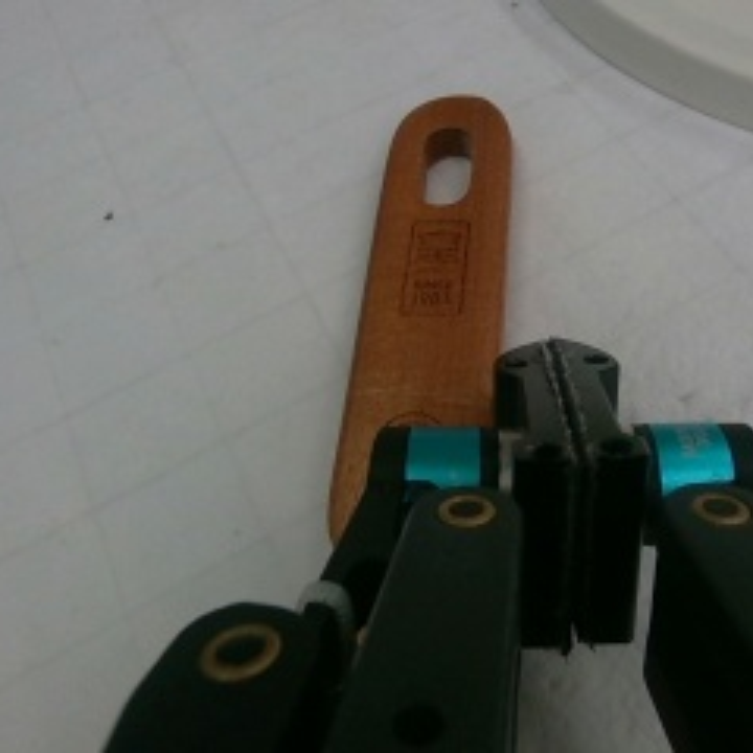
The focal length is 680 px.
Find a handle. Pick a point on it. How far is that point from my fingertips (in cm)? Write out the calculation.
Where the fingertips would meet: pixel (533, 415), depth ≈ 11.2 cm
Handle: pixel (431, 305), depth ≈ 11.8 cm
Forward = object depth - fingertip depth = 11.8 - 11.2 = 0.6 cm
Right of the fingertips ≈ -1.7 cm
Down from the fingertips ≈ -1.9 cm
Distance = √(forward² + right² + down²) = √(0.6² + (-1.7)² + (-1.9)²) = 2.6 cm
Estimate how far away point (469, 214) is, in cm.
12.7
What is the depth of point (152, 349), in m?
0.122
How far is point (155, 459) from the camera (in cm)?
11.2
